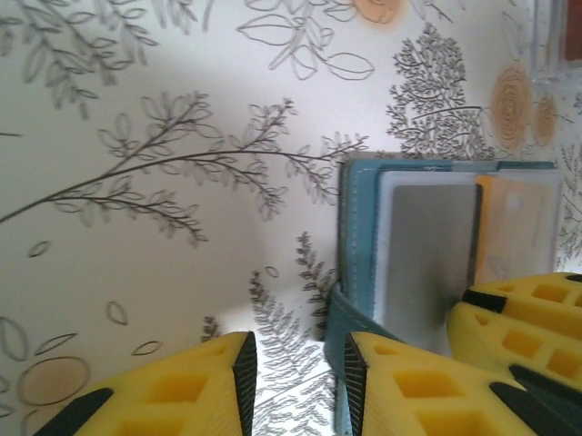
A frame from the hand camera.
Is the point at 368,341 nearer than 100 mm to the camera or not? Yes.
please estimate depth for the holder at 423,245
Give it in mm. 138 mm.
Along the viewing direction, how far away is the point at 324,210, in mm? 116 mm.
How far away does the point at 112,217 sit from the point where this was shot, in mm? 80 mm.
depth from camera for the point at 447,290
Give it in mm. 152 mm.
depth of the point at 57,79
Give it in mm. 71 mm.
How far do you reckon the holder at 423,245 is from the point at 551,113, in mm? 141 mm.
